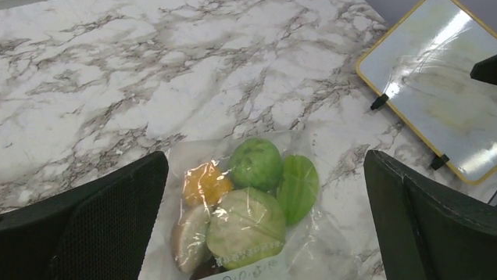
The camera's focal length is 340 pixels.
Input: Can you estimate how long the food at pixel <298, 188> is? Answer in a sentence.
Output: I'd guess 3.6 inches.
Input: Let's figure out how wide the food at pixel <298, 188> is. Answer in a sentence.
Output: It's about 2.1 inches across.
